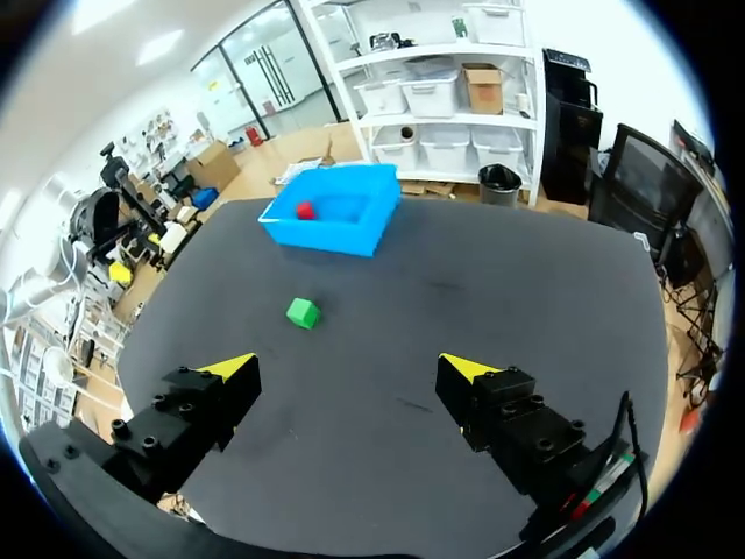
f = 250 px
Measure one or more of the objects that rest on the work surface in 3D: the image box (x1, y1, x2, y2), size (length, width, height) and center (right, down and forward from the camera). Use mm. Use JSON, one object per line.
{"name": "green cube", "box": [286, 298, 320, 330], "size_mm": [34, 32, 27], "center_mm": [-96, 50, 335]}

